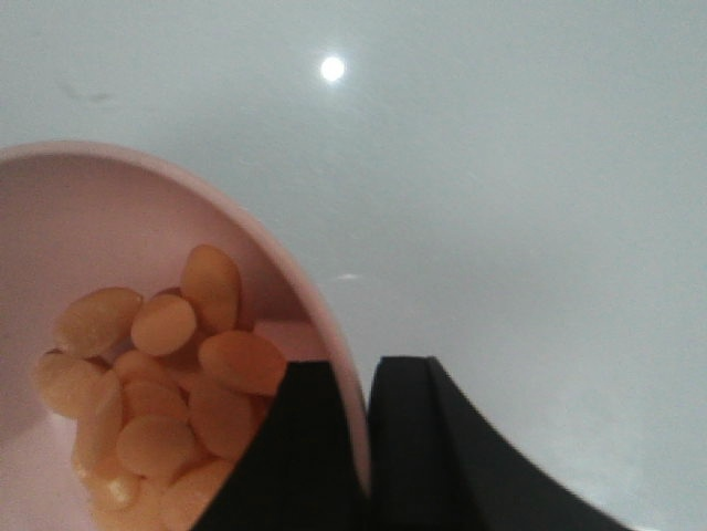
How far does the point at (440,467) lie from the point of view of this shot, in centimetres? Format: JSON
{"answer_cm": 8.2}

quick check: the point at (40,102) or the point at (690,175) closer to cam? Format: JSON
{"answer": "point at (690,175)"}

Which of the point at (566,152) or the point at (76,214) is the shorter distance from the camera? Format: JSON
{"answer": "point at (76,214)"}

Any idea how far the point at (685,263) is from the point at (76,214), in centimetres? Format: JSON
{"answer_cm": 21.5}

